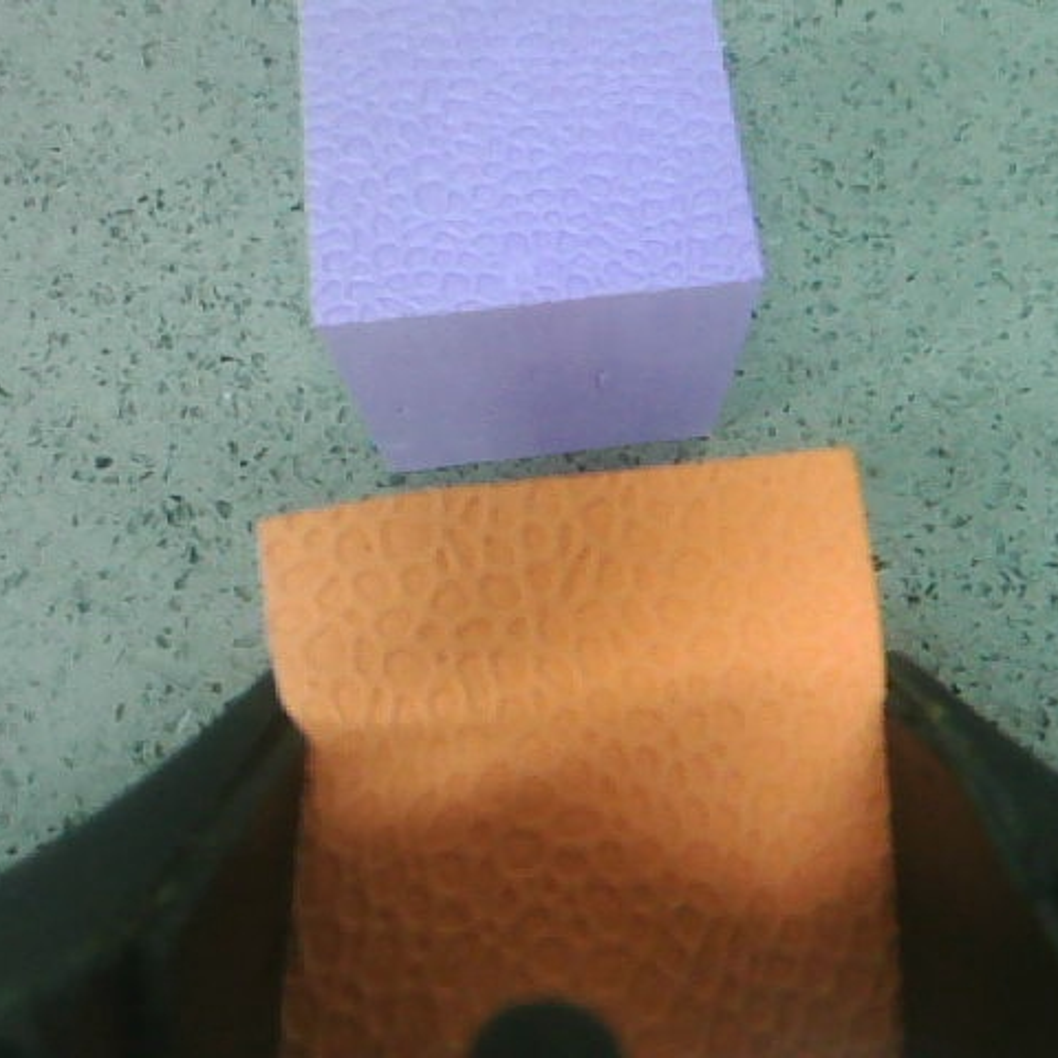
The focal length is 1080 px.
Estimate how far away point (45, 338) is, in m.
0.210
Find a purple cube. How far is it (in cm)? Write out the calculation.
Location: (538, 265)
Edge pixels: (312, 236), (753, 222)
Apparent span = √((753 − 312)² + (236 − 222)²) = 441 px
Real span ≈ 6.1 cm
Depth = focal length × real span / apparent span = 1080 × 6.1 / 441 = 14.9 cm
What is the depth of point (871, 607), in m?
0.105
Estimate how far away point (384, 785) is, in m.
0.098
